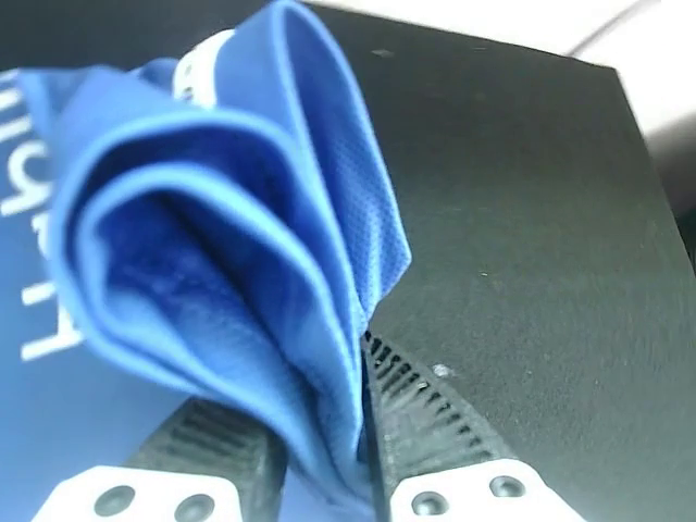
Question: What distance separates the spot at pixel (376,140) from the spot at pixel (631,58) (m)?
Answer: 0.246 meters

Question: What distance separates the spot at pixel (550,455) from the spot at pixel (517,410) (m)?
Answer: 0.026 meters

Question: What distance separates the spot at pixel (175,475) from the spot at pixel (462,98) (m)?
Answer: 0.268 meters

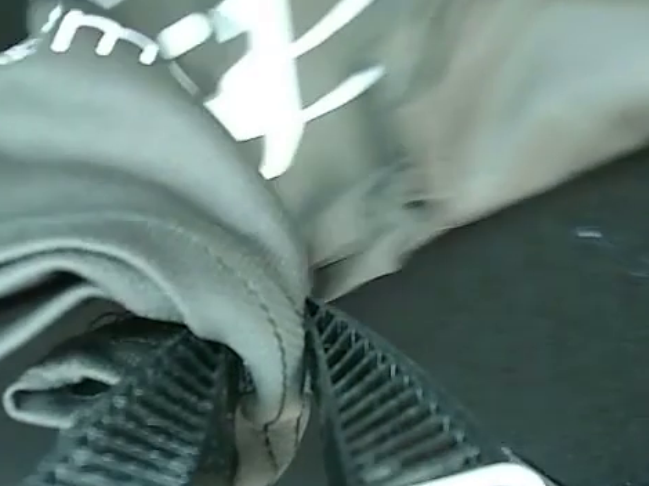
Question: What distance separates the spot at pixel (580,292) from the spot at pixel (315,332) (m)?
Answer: 0.139 meters

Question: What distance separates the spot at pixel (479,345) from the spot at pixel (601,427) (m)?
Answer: 0.065 meters

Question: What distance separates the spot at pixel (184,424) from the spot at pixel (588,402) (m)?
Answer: 0.200 meters

